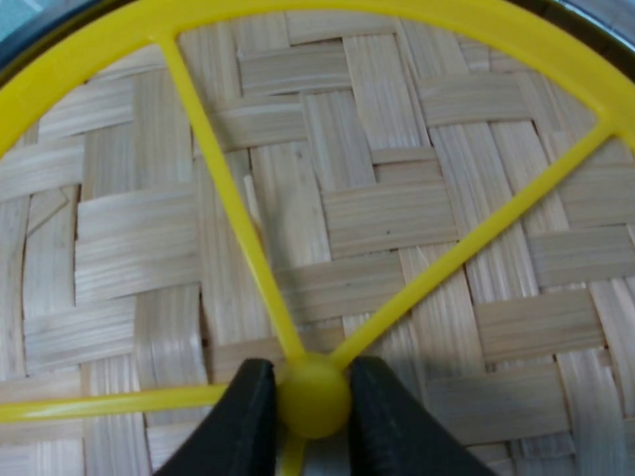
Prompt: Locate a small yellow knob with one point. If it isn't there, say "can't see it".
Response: (313,397)

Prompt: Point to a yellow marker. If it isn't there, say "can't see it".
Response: can't see it

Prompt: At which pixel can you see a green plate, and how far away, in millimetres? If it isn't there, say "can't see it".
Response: can't see it

